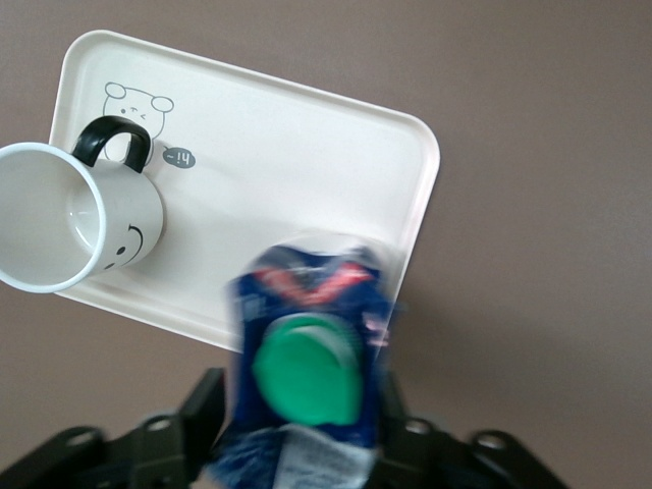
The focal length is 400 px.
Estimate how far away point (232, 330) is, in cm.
33.7
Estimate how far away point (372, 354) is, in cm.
13.6
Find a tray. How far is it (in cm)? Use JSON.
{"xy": [263, 160], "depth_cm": 31.8}
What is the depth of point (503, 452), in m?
0.100
